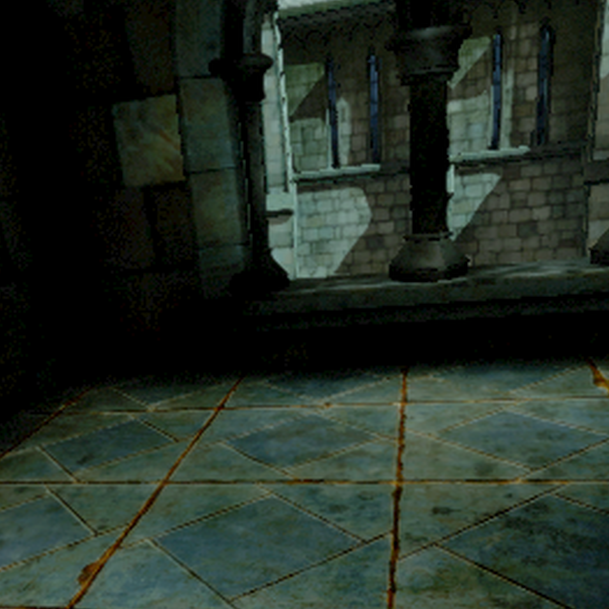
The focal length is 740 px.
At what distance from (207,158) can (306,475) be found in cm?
199

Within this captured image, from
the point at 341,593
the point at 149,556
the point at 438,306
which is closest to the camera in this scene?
the point at 341,593

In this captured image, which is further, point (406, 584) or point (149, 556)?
point (149, 556)

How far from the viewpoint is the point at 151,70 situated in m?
4.01

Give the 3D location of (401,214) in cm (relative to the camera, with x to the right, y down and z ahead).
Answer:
(226, -199, 1947)

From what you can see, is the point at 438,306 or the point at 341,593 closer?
the point at 341,593

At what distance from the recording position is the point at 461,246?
1935 cm

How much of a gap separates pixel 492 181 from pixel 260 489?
57.2ft

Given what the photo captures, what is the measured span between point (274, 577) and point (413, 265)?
2.31 metres

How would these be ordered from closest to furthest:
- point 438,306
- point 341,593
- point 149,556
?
point 341,593 → point 149,556 → point 438,306

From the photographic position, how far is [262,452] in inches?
116

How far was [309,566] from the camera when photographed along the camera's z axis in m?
2.04

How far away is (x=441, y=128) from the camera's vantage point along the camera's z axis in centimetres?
399

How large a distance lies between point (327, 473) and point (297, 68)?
1769cm

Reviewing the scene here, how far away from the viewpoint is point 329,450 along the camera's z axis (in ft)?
9.55

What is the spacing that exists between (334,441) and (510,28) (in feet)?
56.9

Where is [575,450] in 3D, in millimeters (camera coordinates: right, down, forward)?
(963, 545, 2754)

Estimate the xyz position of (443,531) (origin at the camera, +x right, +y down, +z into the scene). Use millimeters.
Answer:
(415, 689, 2203)

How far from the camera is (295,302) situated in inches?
159

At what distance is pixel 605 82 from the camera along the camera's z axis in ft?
59.7

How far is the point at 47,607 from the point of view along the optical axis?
1.88 m

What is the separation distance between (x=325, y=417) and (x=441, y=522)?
1099 millimetres
